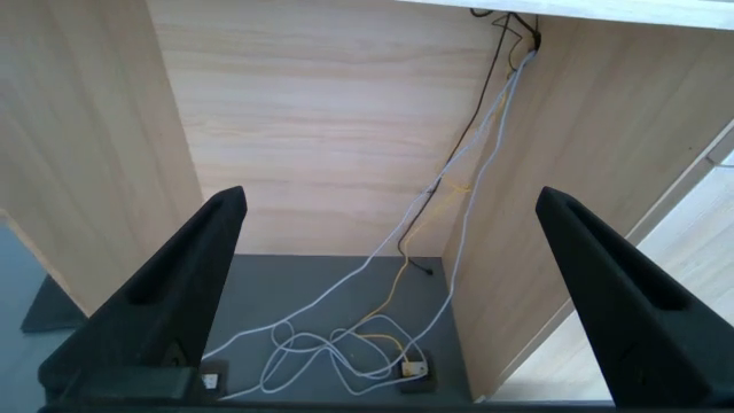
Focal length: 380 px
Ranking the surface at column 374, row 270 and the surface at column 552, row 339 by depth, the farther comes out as the surface at column 374, row 270.
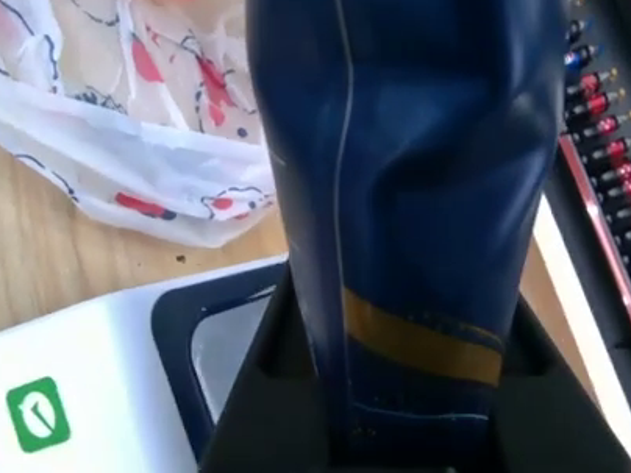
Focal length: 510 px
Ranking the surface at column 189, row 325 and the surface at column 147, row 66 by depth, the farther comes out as the surface at column 147, row 66.
